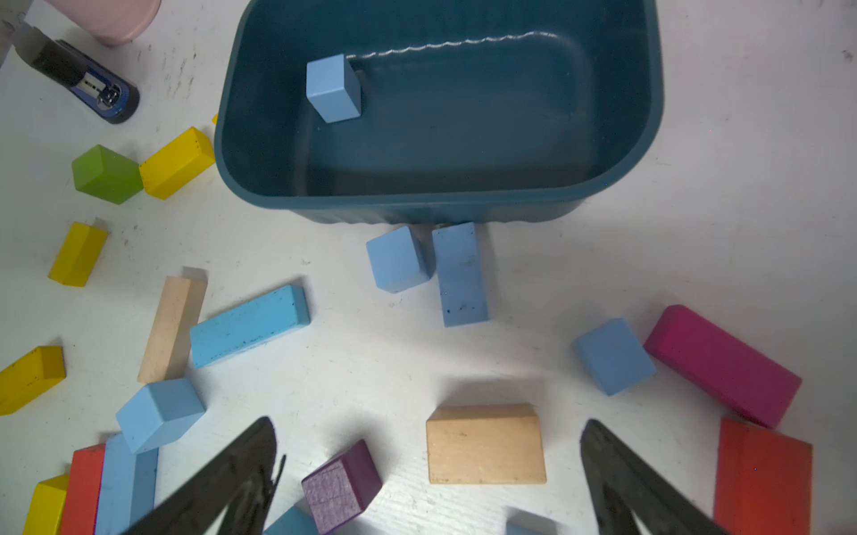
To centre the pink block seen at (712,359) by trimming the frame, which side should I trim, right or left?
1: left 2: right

1

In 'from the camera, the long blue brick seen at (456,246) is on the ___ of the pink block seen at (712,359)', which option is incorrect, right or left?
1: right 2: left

1

